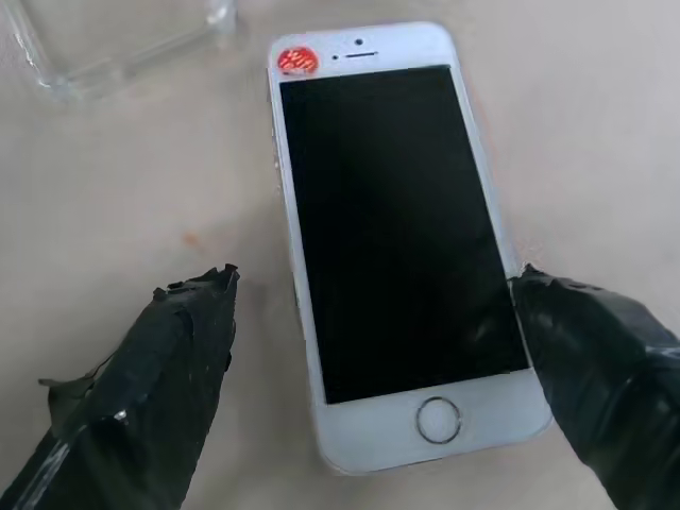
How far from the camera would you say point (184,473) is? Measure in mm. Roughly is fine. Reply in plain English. The picture puts point (184,473) at a depth of 68 mm.
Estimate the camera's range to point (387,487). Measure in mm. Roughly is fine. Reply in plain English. The z-distance from the camera to point (387,487) is 97 mm.
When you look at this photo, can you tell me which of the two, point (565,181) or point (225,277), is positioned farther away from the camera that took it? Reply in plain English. Comparing point (225,277) and point (565,181), the more distant object is point (565,181).
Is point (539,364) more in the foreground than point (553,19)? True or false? True
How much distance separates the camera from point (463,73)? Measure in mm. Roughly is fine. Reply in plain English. Along the camera's viewing axis, point (463,73) is 132 mm out.
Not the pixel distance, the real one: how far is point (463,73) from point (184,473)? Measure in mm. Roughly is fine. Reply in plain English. From point (463,73) to point (184,473) it is 131 mm.
